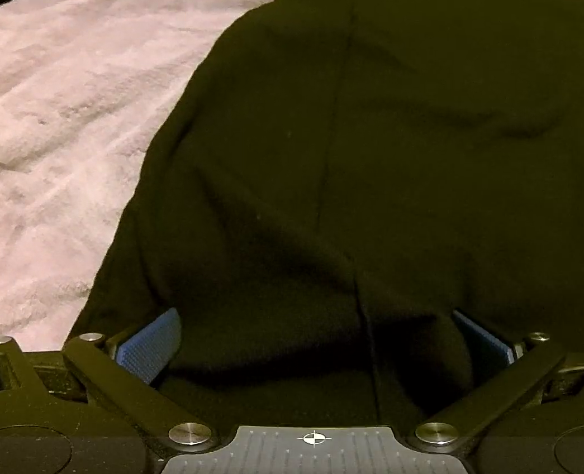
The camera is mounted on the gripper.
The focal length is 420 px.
[request] Pick the farther one: point (x=468, y=126) or point (x=184, y=216). Tell me briefly.
[reply] point (x=468, y=126)
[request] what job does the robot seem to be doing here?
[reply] it seems to be handling a dark piece of clothing or cloth, maybe to pick it up or fold it.
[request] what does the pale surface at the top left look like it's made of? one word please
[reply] fabric
[request] distance from camera to point (x=40, y=328)? Tell me briefly.
[reply] 148 millimeters, roughly.
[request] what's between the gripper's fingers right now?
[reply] there's a dark piece of cloth with a seam bunched up between the fingers.
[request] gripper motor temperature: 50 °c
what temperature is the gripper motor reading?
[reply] the gripper motor is reading 50 °c.
[request] Of point (x=362, y=230) and the pale purple bed cover at (x=3, y=132), which has the smaller depth? Tell me briefly.
[reply] Point (x=362, y=230).
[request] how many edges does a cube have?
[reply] a cube has 12 edges.
